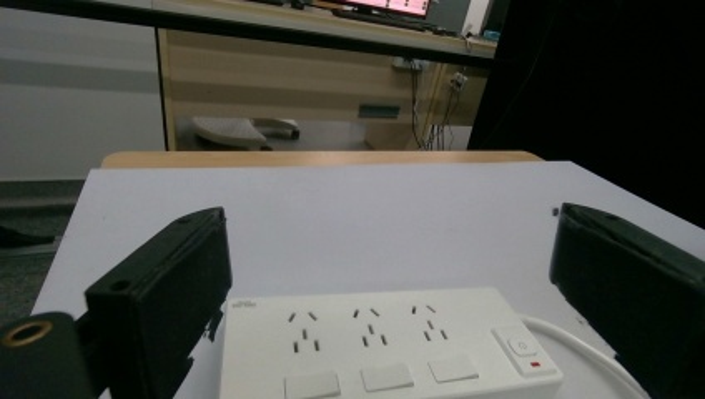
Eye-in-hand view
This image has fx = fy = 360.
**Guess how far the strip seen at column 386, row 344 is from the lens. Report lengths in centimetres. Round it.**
23 centimetres.

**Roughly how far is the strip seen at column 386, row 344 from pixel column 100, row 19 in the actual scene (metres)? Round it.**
1.09 metres.

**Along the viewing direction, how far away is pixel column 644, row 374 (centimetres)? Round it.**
7 centimetres.

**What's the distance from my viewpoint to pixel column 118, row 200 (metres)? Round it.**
0.36 metres.

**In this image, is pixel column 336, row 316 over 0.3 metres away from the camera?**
No.

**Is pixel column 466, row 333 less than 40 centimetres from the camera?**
Yes.

